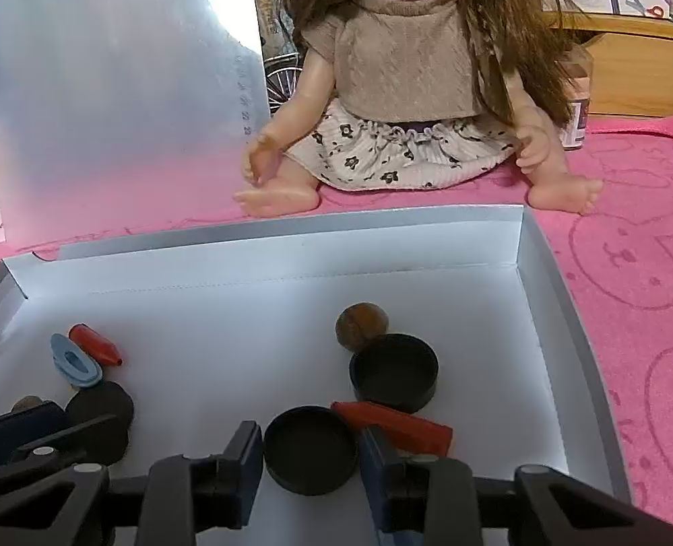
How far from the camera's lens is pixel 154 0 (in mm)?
299

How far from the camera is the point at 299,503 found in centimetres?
15.8

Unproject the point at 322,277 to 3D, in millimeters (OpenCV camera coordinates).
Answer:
(-7, 2, 246)

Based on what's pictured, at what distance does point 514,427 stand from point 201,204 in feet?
0.803

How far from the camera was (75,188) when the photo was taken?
332 mm

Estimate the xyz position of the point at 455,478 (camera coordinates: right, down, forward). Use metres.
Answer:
(0.022, 0.037, 0.084)

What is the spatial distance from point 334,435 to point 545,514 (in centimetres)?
11.0

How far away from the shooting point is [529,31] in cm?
26.2

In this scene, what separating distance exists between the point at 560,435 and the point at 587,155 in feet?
0.769

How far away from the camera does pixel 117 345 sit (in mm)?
232

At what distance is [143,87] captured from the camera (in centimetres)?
31.6

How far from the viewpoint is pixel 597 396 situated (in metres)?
0.141

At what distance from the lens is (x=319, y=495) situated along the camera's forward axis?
159 millimetres

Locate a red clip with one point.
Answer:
(394, 424)

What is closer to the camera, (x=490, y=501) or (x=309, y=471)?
(x=490, y=501)

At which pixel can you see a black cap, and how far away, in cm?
(310, 449), 16.5 cm

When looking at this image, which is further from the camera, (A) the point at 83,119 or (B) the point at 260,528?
(A) the point at 83,119

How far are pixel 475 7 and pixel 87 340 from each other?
0.917ft

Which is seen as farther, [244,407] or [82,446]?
[244,407]
